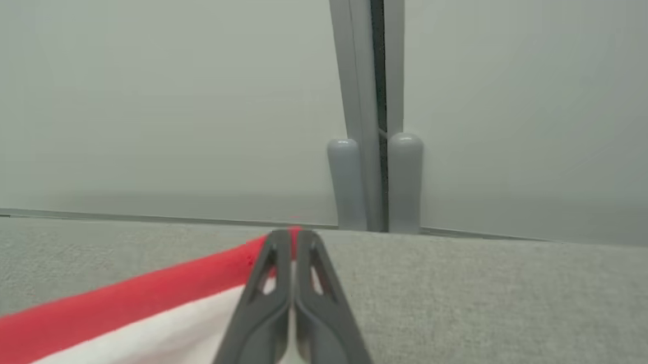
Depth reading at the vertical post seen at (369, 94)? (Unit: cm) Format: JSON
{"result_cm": 43.3}
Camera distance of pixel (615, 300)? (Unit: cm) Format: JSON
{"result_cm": 16.9}
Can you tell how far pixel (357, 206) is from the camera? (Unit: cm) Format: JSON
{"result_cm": 53.3}
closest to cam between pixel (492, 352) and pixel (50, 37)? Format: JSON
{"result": "pixel (492, 352)"}
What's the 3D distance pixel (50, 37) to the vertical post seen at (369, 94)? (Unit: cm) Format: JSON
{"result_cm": 36.1}
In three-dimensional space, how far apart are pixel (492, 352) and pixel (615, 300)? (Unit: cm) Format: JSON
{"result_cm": 6.1}
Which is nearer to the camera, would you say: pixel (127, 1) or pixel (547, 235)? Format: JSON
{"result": "pixel (127, 1)"}
